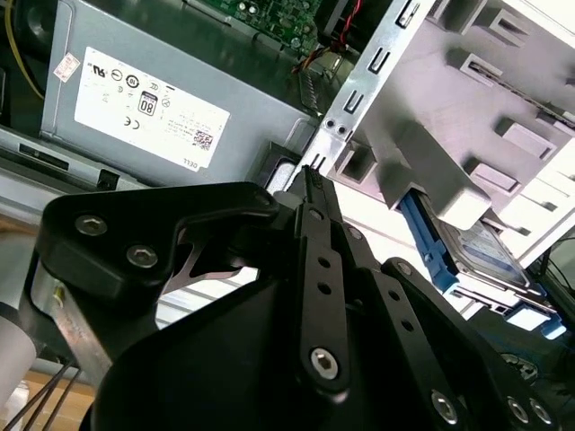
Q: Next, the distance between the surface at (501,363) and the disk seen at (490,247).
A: 0.264 m
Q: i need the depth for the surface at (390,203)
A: 0.362 m
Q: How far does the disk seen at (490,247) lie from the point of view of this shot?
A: 0.319 m
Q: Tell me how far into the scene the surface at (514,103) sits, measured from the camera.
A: 0.335 m
